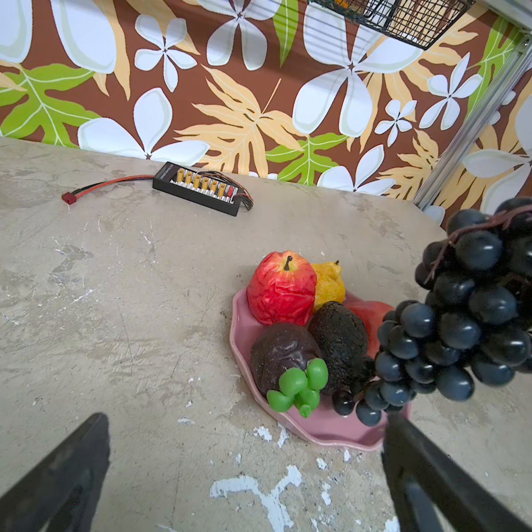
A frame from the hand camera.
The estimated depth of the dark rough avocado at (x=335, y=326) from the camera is 27.1 centimeters.
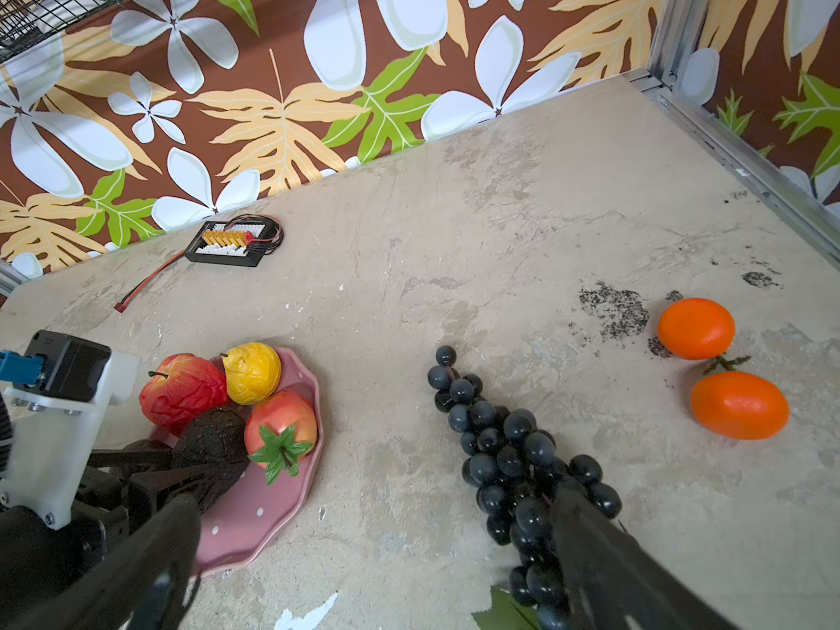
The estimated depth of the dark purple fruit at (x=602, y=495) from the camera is 20.1 centimeters.
